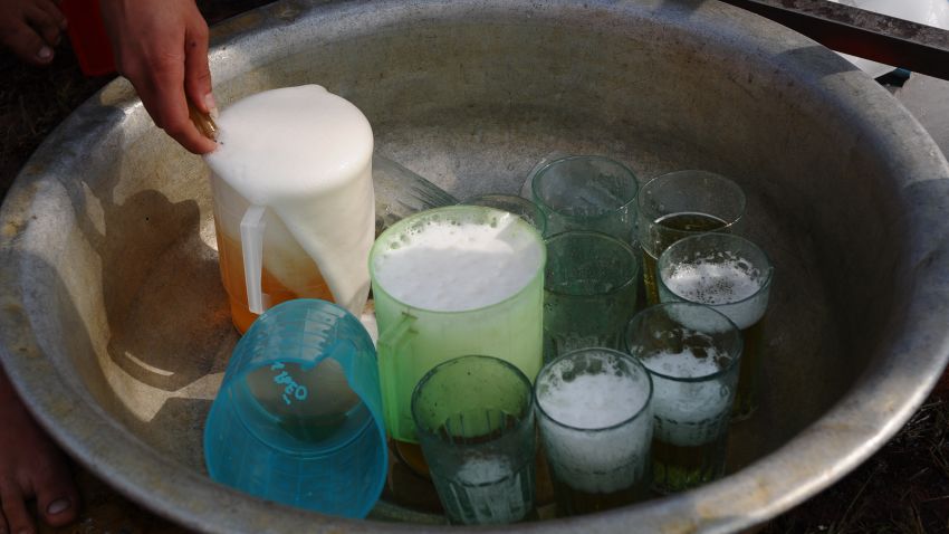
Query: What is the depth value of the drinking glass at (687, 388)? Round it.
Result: 104 cm.
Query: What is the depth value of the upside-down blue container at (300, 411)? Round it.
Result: 114 cm.
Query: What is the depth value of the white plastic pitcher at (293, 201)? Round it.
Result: 113 cm.
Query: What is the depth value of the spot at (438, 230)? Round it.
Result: 114 cm.
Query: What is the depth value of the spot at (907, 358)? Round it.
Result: 99 cm.
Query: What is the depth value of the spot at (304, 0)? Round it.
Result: 138 cm.
